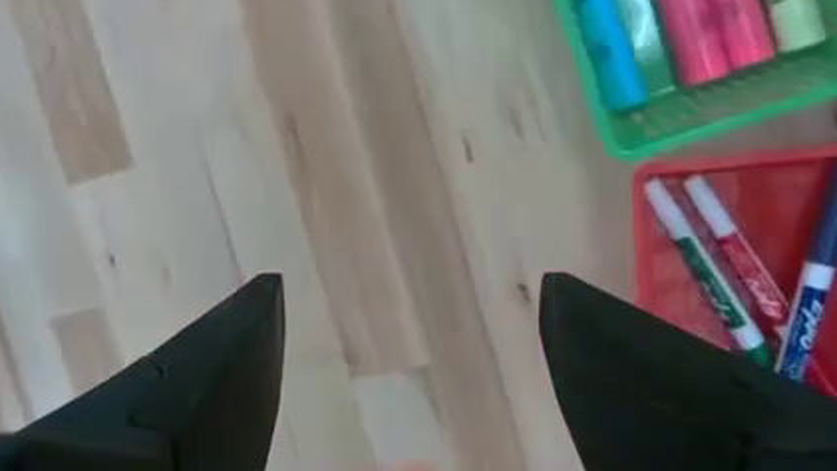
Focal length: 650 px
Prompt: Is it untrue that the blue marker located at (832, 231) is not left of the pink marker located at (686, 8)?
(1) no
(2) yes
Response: 1

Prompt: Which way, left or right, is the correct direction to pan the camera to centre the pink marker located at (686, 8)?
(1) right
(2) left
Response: 1

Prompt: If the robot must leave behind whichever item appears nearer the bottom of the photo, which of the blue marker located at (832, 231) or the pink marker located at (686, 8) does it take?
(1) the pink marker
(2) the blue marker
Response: 1

